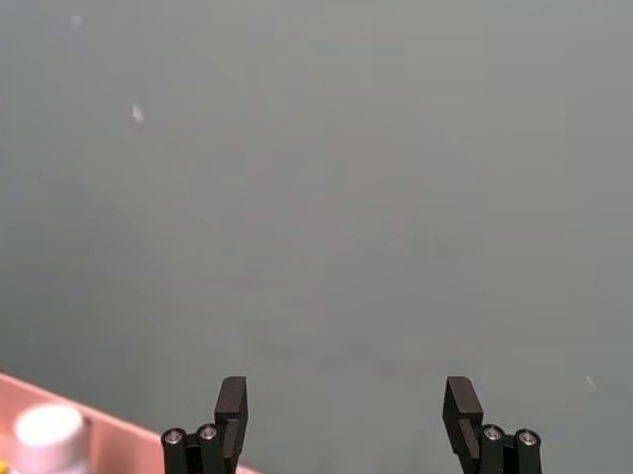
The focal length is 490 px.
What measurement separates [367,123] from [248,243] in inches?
6.28

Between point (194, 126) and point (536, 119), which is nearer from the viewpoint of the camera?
point (536, 119)

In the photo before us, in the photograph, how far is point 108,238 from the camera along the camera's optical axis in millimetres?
532

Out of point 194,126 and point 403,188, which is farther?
point 194,126

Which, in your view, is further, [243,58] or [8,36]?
[8,36]

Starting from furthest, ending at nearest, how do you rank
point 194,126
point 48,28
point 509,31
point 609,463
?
point 48,28 > point 194,126 > point 609,463 > point 509,31

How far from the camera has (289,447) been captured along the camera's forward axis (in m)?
0.496

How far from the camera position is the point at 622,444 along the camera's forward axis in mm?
386

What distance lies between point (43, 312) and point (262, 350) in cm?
28.9

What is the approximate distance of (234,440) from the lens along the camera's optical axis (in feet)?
0.465

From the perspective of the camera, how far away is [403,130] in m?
0.404

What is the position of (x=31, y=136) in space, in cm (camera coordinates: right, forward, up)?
(-31.5, 54.6, 11.1)

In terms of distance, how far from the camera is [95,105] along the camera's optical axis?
20.01 inches

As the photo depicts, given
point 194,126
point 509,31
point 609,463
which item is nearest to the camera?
point 509,31

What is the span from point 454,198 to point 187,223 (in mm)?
260

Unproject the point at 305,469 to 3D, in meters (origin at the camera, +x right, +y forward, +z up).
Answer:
(-0.011, 0.494, -0.234)

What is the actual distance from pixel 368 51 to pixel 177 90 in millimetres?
189

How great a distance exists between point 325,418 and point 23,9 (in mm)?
527

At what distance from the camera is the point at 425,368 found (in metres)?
0.432

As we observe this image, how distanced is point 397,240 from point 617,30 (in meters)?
0.222

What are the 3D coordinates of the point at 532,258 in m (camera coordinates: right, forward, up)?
(0.171, 0.387, -0.017)

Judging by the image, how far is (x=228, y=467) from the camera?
13.3cm

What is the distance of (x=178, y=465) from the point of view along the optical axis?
13.1 cm
